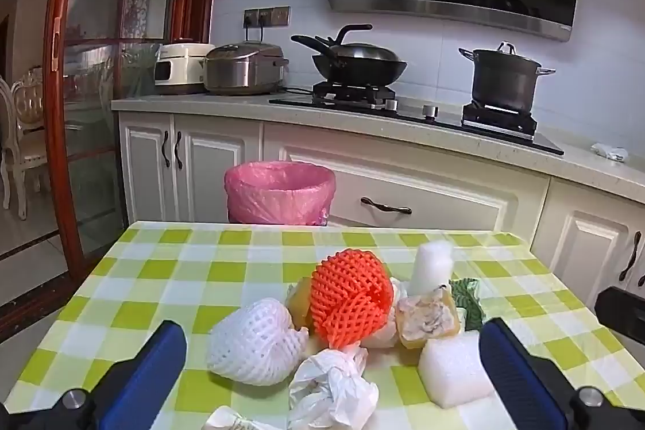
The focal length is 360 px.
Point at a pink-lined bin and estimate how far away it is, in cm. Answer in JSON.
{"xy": [279, 192], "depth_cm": 66.4}
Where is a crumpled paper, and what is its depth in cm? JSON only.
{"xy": [331, 392], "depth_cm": 27.1}
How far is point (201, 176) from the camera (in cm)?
110.8
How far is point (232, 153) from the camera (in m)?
1.018
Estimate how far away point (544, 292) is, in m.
0.522
